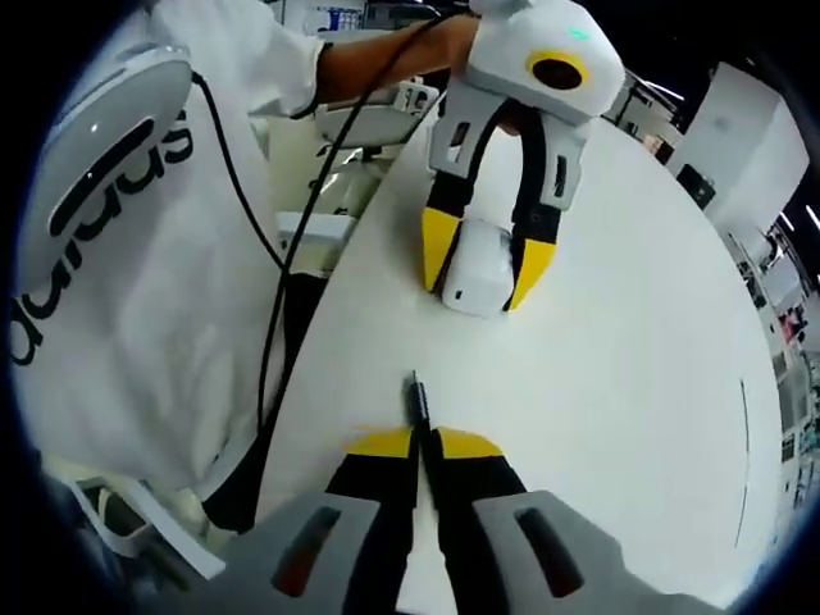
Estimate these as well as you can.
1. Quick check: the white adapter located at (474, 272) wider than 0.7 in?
Yes
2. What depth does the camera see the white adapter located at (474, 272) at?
13.9 cm
